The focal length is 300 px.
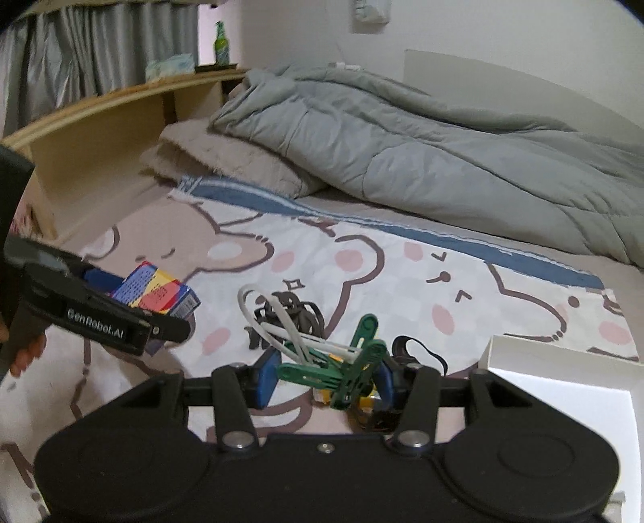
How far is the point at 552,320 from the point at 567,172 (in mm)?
421

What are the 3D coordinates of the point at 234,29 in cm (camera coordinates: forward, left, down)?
(94.0, 41.8, -111.4)

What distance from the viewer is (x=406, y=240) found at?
0.466 metres

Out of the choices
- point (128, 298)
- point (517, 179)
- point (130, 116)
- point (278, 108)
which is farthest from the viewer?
point (130, 116)

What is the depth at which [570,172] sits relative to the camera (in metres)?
0.502

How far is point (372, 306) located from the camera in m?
0.387

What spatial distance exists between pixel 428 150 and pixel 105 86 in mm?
1055

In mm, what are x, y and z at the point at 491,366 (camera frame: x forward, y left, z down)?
(296, -186, 99)

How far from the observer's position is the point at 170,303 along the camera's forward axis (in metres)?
0.192

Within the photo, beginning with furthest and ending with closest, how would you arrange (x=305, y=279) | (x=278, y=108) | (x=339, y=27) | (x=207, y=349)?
1. (x=339, y=27)
2. (x=278, y=108)
3. (x=305, y=279)
4. (x=207, y=349)

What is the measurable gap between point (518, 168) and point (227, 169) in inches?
25.64

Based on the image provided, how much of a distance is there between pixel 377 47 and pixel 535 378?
44.67 inches

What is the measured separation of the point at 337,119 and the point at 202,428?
0.671 metres

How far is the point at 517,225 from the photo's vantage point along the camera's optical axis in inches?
20.76

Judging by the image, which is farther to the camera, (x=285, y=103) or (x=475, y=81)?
(x=475, y=81)

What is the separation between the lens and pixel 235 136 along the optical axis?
0.621m

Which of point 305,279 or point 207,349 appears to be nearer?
point 207,349

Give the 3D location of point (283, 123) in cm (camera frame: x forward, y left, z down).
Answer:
(59.7, 9.8, -34.5)

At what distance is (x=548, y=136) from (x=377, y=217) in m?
0.650

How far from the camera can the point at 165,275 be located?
21.4 cm

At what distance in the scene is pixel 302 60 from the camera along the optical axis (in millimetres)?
980

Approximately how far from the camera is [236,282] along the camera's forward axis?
1.417 ft

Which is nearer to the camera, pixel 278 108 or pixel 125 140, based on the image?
pixel 278 108
